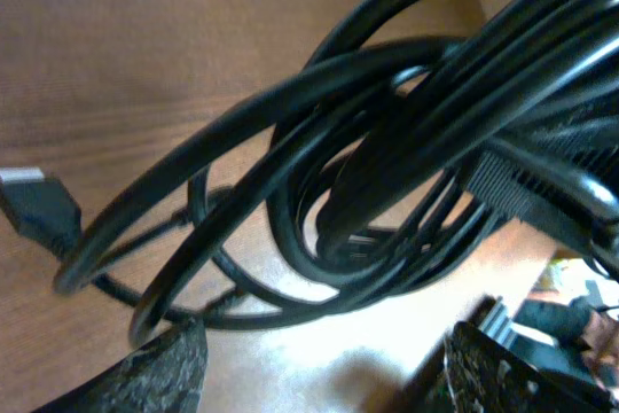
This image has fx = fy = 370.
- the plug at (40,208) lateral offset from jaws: 0.107 meters to the left.
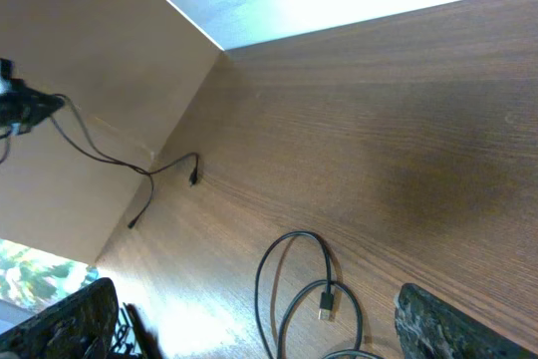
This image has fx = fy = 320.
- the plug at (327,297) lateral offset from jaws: 0.082 meters to the right.
